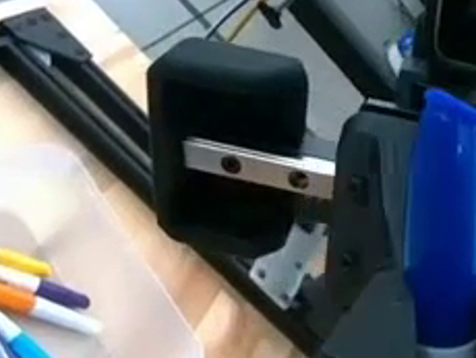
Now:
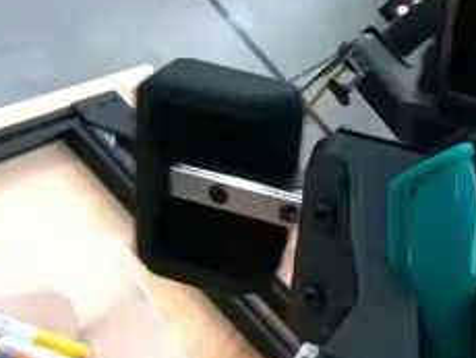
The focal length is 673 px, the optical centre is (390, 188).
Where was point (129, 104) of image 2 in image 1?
[61, 22]
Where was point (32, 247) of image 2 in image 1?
out of view
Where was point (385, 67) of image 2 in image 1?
out of view
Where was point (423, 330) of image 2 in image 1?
on the gripper
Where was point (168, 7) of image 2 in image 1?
out of view
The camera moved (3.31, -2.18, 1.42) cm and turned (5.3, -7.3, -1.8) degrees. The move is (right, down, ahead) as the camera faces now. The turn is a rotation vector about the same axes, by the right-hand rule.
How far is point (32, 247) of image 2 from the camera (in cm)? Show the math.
In image 1: out of view, so can't triangulate
Depth ≈ 49.4 cm
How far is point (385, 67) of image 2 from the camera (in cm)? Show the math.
In image 1: out of view, so can't triangulate
Depth ≈ 87.9 cm
